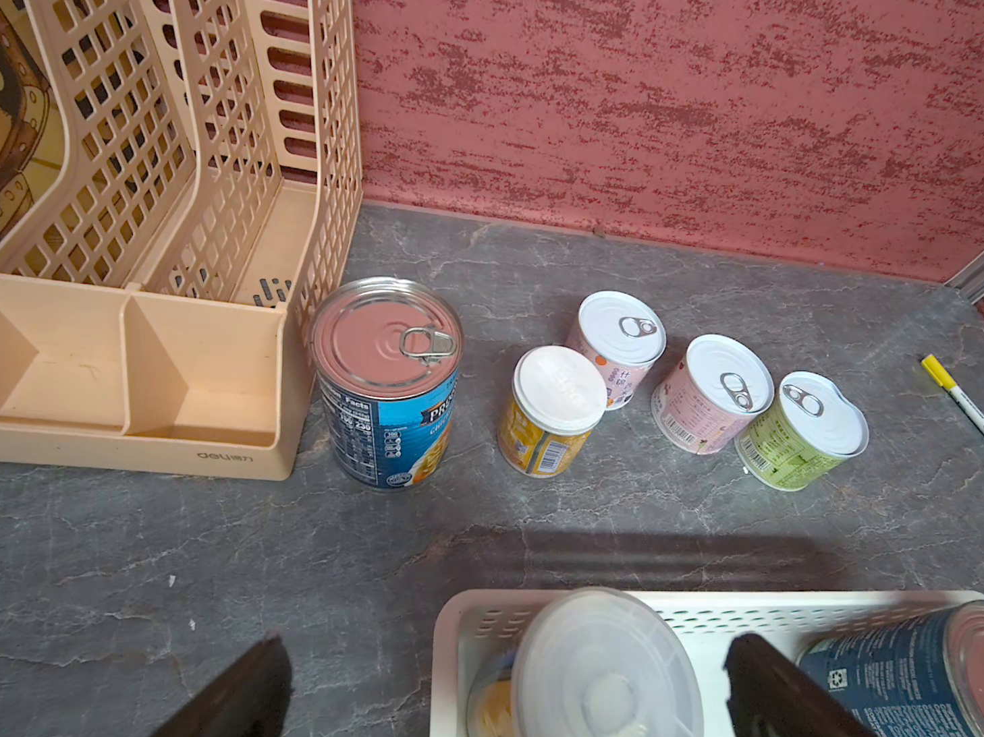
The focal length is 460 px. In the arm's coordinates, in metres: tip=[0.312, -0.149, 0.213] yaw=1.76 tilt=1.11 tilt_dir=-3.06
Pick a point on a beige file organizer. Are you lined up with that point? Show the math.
Beige file organizer: pixel (190, 355)
Going straight down, the gripper lands at: (448, 707)
Offset right in the picture ≈ -0.179 m
Offset up in the picture ≈ 0.183 m
Picture right, in the arm's axes = (cos(yaw), sin(yaw)) = (cos(1.76), sin(1.76)) = (-0.188, 0.982)
Picture up, in the arm's axes = (-sin(yaw), cos(yaw)) = (-0.982, -0.188)
Move = offset right × picture right + offset up × picture up = -0.179 × (-0.188, 0.982) + 0.183 × (-0.982, -0.188) = (-0.146, -0.210) m
Target = tip + move = (0.312, -0.149) + (-0.146, -0.210) = (0.166, -0.359) m
Distance to move = √((-0.146)² + (-0.210)²) = 0.256 m
Lined up (within 0.02 m)? 0.256 ≥ 0.02, so no
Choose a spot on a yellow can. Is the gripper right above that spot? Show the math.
Yellow can: pixel (555, 411)
Going straight down, the gripper lands at: (448, 707)
Offset right in the picture ≈ 0.059 m
Offset up in the picture ≈ 0.156 m
Picture right, in the arm's axes = (cos(yaw), sin(yaw)) = (cos(1.76), sin(1.76)) = (-0.188, 0.982)
Picture up, in the arm's axes = (-sin(yaw), cos(yaw)) = (-0.982, -0.188)
Move = offset right × picture right + offset up × picture up = 0.059 × (-0.188, 0.982) + 0.156 × (-0.982, -0.188) = (-0.164, 0.029) m
Target = tip + move = (0.312, -0.149) + (-0.164, 0.029) = (0.148, -0.120) m
Distance to move = √((-0.164)² + 0.029²) = 0.167 m
Lined up (within 0.02 m)? 0.167 ≥ 0.02, so no
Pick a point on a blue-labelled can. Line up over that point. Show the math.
Blue-labelled can: pixel (384, 332)
Going straight down, the gripper lands at: (448, 707)
Offset right in the picture ≈ -0.052 m
Offset up in the picture ≈ 0.170 m
Picture right, in the arm's axes = (cos(yaw), sin(yaw)) = (cos(1.76), sin(1.76)) = (-0.188, 0.982)
Picture up, in the arm's axes = (-sin(yaw), cos(yaw)) = (-0.982, -0.188)
Move = offset right × picture right + offset up × picture up = -0.052 × (-0.188, 0.982) + 0.170 × (-0.982, -0.188) = (-0.157, -0.083) m
Target = tip + move = (0.312, -0.149) + (-0.157, -0.083) = (0.155, -0.232) m
Distance to move = √((-0.157)² + (-0.083)²) = 0.178 m
Lined up before moving (within 0.02 m)? 0.178 ≥ 0.02, so no
